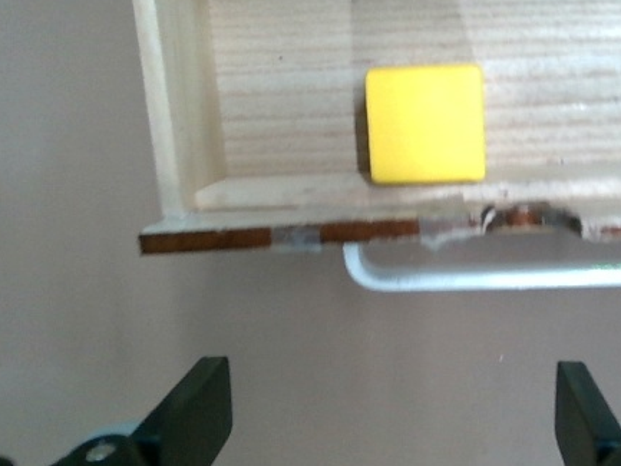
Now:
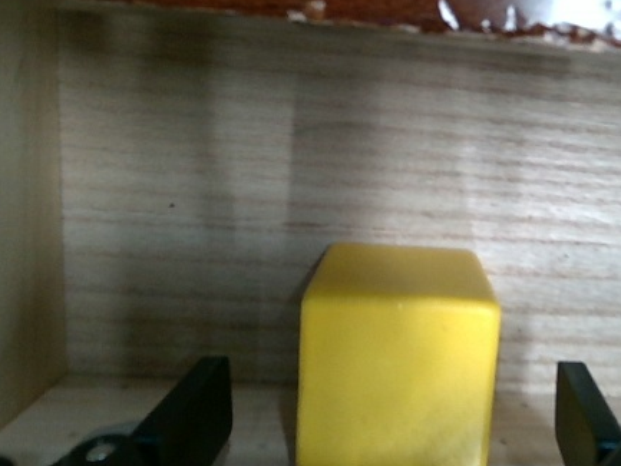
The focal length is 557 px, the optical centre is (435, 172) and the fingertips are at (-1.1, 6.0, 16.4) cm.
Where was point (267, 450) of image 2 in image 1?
[356, 186]
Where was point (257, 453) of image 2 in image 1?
[350, 187]
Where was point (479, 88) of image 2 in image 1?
out of view
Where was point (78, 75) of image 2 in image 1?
out of view
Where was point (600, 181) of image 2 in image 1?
[555, 9]
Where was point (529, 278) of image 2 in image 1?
[515, 83]
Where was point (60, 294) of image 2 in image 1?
[219, 123]
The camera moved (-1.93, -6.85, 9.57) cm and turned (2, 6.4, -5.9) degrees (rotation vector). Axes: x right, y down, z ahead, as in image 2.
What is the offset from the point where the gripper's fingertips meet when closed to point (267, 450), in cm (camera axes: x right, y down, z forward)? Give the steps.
Match in image 1: (356, 186)
Lens distortion: small
With the camera's turn undone = (356, 186) rotated by (-2, -6.4, 5.9) degrees = (289, 194)
Shift in y = 194 - 450 = -256 px
Pixels from centre = 194 - 172 = 22 px
Depth = (focal length * move down - pixels from centre * move ahead) / shift = (557 * (-6.85) - 22 * 9.57) / (-256) = (-3815.45 - 210.54) / (-256) = -4025.99 / (-256) = 15.7 cm
Right of the camera = (x - centre x) * depth / focal length = (267 - 435) * 15.7 / 557 = -4.7 cm
Down from the camera = (y - centre y) * depth / focal length = (450 - 172) * 15.7 / 557 = 7.8 cm
Offset = (right, down, depth) - fingertips = (-4.7, 7.8, 15.7) - (-1.1, 6.0, 16.4) = (-3.6, 1.8, -0.7) cm
Between the fingers? no
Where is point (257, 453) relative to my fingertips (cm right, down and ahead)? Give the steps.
Match in image 1: (350, 187)
Lens distortion: small
With the camera's turn undone = (350, 187) rotated by (-2, -6.4, 5.9) degrees = (283, 195)
Shift in y = 195 - 453 = -258 px
Pixels from centre = 195 - 172 = 23 px
Depth = (focal length * move down - pixels from centre * move ahead) / shift = (557 * (-6.85) - 23 * 9.57) / (-258) = (-3815.45 - 220.11) / (-258) = -4035.56 / (-258) = 15.6 cm
Right of the camera = (x - centre x) * depth / focal length = (257 - 435) * 15.6 / 557 = -5.0 cm
Down from the camera = (y - centre y) * depth / focal length = (453 - 172) * 15.6 / 557 = 7.9 cm
Offset = (right, down, depth) - fingertips = (-5.0, 7.9, 15.6) - (-1.1, 6.0, 16.4) = (-3.9, 1.9, -0.8) cm
Between the fingers? no
